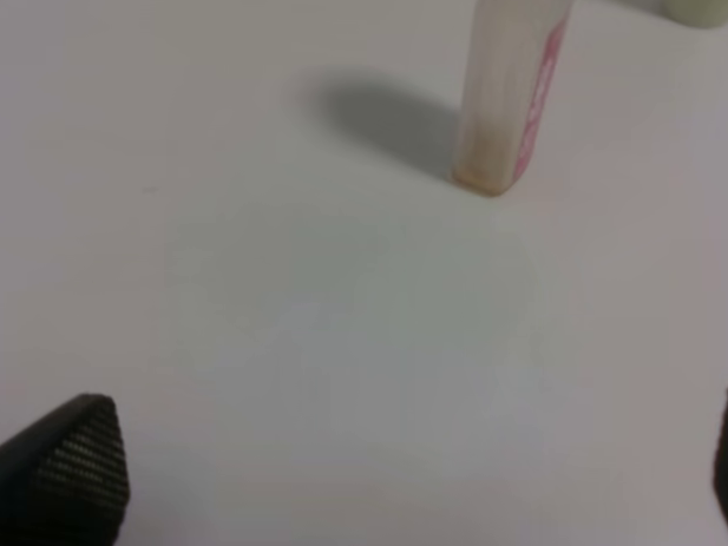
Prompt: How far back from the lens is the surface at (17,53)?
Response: 44.9 cm

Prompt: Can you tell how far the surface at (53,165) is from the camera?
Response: 38.7 cm

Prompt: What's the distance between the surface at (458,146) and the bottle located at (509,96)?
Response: 4.4 cm

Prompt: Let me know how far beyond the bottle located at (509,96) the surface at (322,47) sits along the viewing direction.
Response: 12.9 cm

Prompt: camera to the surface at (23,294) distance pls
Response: 33.6 cm

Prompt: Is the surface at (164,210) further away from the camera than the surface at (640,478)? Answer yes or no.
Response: yes

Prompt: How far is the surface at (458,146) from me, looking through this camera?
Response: 36.3 cm

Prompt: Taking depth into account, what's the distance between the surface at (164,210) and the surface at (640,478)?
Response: 25.2 cm

